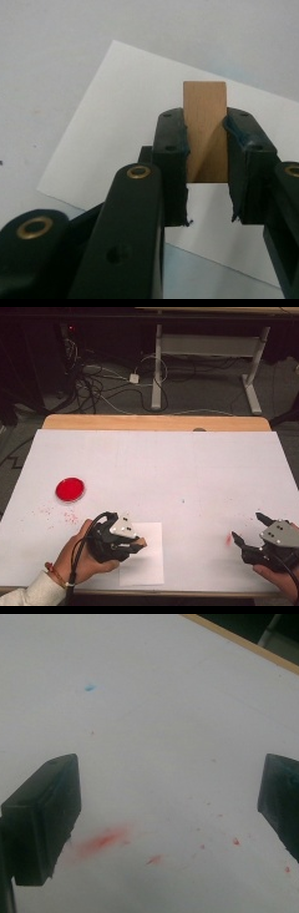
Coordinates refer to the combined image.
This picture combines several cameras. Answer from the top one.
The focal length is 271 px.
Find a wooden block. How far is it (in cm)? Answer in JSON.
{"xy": [206, 131], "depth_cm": 10.4}
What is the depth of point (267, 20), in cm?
17.2
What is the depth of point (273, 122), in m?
0.153
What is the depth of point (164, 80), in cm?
16.0
